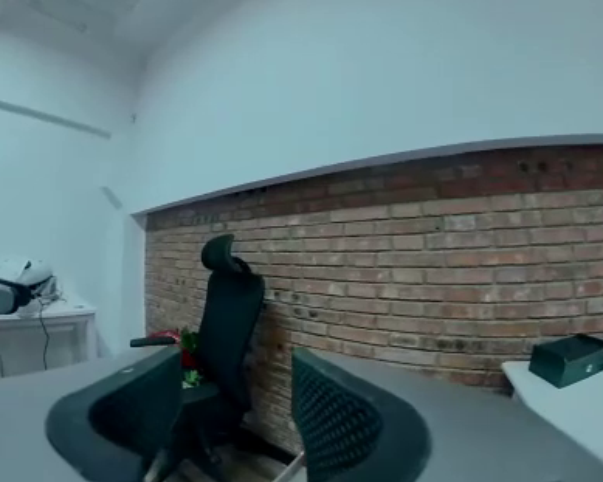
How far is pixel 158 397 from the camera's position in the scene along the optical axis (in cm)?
6.7

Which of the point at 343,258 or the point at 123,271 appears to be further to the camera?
the point at 123,271

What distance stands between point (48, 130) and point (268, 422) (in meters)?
2.528

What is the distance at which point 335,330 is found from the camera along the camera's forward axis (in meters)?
0.967

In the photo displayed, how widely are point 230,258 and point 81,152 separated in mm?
1691

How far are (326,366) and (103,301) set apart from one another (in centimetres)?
212.1

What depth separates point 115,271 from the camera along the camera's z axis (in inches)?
60.34

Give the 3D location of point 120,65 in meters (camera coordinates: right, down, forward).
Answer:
(-1.670, -1.767, 1.509)

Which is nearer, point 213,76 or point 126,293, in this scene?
point 213,76

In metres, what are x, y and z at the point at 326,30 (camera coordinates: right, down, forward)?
(0.169, -0.953, 0.879)

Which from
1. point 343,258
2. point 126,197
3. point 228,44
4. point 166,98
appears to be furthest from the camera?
point 126,197

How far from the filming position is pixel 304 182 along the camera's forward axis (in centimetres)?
108.0

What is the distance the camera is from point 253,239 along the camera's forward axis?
1191 millimetres

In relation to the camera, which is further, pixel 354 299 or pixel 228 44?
pixel 228 44

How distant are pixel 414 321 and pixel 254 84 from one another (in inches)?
50.16

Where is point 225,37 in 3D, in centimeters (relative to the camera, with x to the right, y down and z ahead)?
(-42.1, -134.6, 119.1)

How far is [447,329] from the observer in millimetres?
789

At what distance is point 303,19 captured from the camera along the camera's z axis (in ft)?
3.059

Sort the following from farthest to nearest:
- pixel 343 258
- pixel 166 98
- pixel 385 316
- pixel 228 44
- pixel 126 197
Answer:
pixel 126 197, pixel 166 98, pixel 228 44, pixel 343 258, pixel 385 316

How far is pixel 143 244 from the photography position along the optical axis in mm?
1725

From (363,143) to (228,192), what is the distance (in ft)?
2.349

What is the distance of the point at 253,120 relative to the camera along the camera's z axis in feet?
3.416

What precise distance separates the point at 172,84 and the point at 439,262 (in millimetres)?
2041
